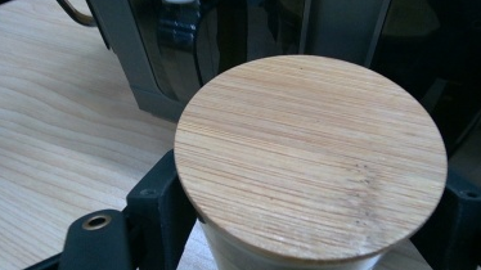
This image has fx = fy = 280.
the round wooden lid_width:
5.6 cm
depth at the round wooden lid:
5.7 cm
